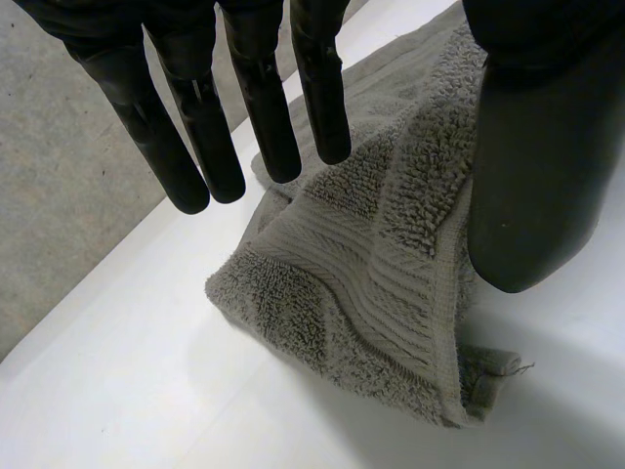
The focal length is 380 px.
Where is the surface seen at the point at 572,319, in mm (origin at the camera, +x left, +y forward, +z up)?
(-97, 143, -31)

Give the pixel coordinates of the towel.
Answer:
(391, 293)

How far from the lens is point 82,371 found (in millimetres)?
383

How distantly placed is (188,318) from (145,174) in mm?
441

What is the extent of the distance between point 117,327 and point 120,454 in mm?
176

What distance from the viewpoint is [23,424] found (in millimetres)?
387

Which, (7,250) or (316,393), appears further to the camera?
(7,250)

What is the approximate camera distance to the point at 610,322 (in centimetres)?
13.5

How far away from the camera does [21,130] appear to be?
1.881ft

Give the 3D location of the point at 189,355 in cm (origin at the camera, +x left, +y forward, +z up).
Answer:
(9.1, 28.1, -8.7)

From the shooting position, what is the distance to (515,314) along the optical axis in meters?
0.156

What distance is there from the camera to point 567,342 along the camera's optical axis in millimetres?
138

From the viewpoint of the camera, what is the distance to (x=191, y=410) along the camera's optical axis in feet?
0.782

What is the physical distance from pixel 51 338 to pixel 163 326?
0.308 meters

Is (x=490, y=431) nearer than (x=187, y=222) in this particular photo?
Yes

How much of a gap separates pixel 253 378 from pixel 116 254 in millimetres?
502

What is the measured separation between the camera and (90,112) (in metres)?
0.611
